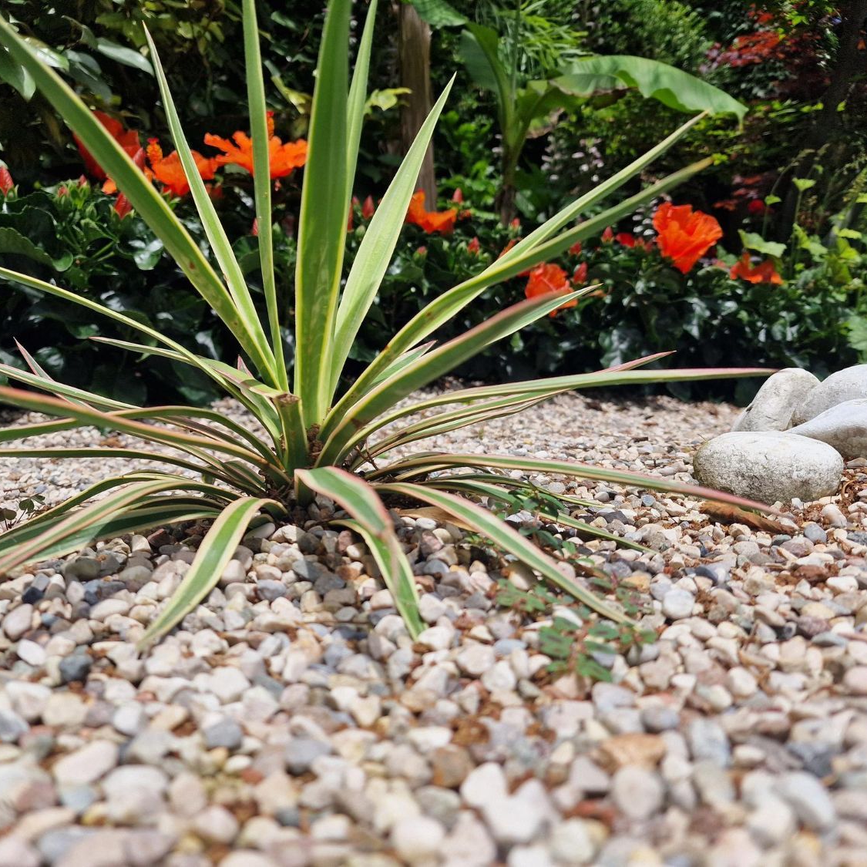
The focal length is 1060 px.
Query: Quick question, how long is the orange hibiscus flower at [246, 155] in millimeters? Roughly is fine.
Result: 144 millimetres
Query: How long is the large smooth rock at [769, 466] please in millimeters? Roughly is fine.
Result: 146 millimetres
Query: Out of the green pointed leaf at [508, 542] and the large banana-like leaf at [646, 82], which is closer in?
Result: the green pointed leaf
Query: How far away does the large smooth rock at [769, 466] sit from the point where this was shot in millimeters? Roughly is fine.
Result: 1038 millimetres
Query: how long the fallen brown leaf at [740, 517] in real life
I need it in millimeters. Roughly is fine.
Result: 82 millimetres
